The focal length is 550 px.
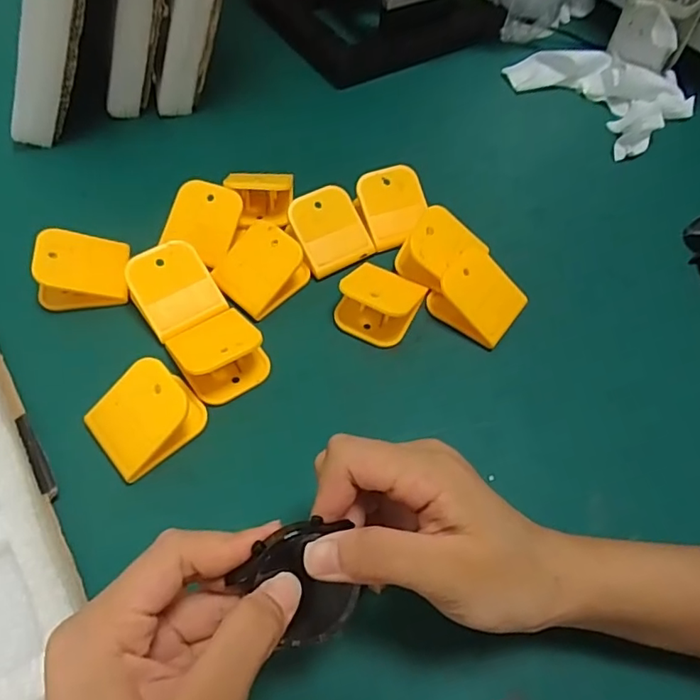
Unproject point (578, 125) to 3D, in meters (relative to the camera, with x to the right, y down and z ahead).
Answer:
(0.196, -0.192, 0.474)

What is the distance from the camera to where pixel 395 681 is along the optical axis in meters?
0.26

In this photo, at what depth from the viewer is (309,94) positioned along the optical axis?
1.608ft

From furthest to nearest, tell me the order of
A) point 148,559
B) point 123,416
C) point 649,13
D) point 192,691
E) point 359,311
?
1. point 649,13
2. point 359,311
3. point 123,416
4. point 148,559
5. point 192,691

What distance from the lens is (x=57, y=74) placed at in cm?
39.3

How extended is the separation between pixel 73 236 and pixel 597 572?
0.35 metres

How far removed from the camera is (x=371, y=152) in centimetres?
49.3

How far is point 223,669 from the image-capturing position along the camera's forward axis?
173 millimetres

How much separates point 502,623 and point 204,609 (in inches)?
4.43

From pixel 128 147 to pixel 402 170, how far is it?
24.1 cm

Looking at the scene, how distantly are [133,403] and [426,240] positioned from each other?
20.3cm

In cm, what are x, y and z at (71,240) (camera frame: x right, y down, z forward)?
(-18.0, -7.1, 35.8)

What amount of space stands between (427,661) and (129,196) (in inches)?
16.80

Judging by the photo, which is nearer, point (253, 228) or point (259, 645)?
point (259, 645)

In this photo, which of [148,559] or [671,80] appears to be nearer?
[148,559]

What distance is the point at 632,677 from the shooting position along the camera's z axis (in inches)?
9.83

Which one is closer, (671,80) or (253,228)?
(253,228)

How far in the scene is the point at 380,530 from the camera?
0.20 meters

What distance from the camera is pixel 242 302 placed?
14.00 inches

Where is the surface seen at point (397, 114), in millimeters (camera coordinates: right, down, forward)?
(42, -208, 491)

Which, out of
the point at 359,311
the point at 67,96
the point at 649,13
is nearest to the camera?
the point at 359,311

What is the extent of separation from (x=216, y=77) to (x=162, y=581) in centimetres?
42.1

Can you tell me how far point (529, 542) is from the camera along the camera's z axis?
0.725ft
